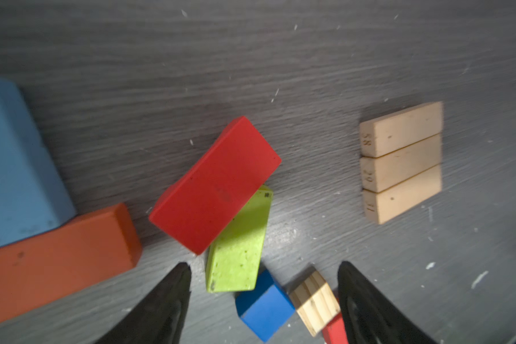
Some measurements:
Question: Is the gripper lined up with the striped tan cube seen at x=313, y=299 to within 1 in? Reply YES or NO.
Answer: NO

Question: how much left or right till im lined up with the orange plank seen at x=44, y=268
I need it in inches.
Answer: The side offset from the fingertips to the orange plank seen at x=44, y=268 works out to 3.8 in to the left.

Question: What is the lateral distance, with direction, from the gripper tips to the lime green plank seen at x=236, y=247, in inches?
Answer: The off-center distance of the lime green plank seen at x=236, y=247 from the gripper centerline is 0.5 in to the left.

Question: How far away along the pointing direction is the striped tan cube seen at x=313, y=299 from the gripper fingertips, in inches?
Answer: The approach-axis offset between the TCP and the striped tan cube seen at x=313, y=299 is 0.8 in.

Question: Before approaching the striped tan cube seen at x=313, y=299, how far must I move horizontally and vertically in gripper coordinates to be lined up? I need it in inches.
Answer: Aligning the claw with the striped tan cube seen at x=313, y=299 in the gripper's own frame takes 1.5 in to the right and 2.2 in down.

